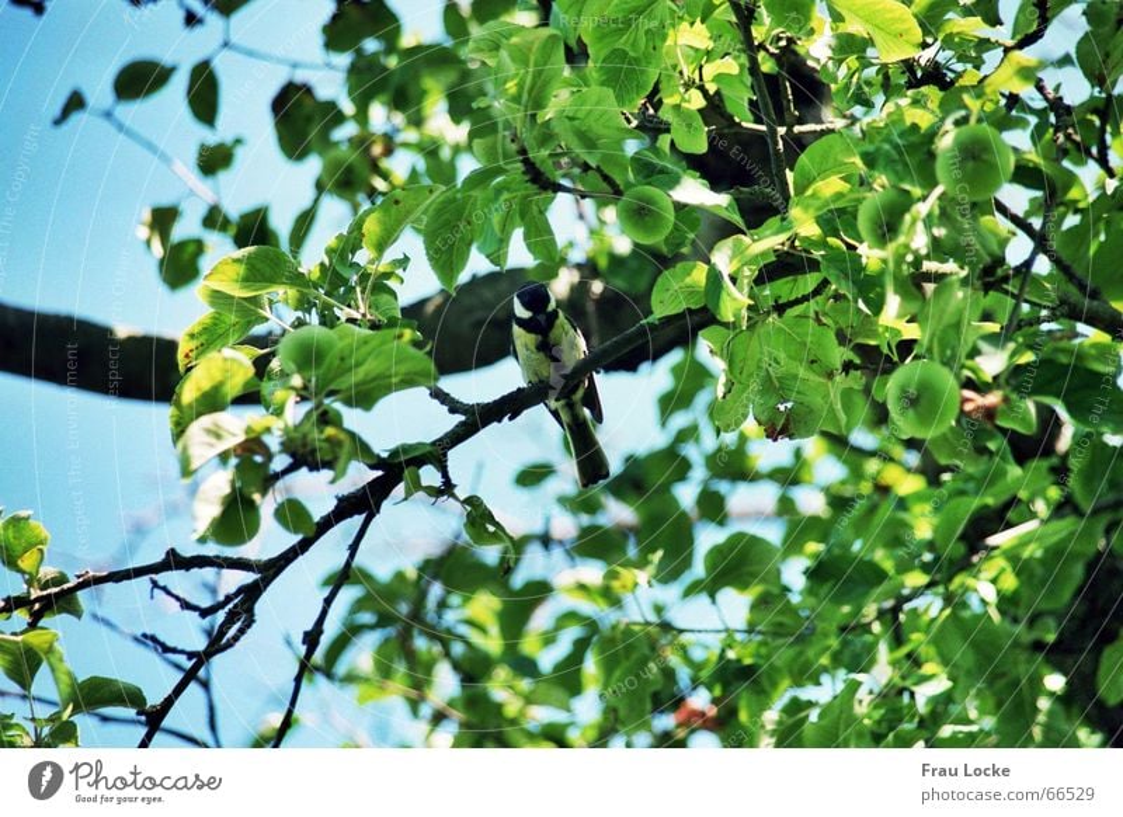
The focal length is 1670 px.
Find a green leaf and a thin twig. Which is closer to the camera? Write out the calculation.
Green leaf: at (375, 365), depth ≈ 97.5 cm
Thin twig: at (317, 629), depth ≈ 115.0 cm
Comparison: 97.5 < 115.0
Closer to the camera: green leaf
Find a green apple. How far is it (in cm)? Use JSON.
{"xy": [973, 162], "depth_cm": 99.9}
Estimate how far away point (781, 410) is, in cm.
117.7
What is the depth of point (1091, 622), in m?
1.670
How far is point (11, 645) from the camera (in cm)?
115.3
